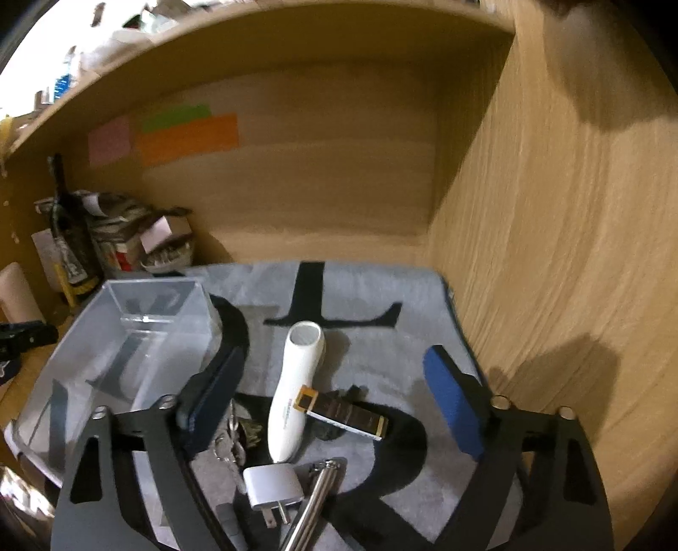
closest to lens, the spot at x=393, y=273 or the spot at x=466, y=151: The spot at x=466, y=151
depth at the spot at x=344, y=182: 39.6 centimeters
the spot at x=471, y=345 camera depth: 26.2 centimeters
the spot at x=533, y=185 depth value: 14.8 centimeters
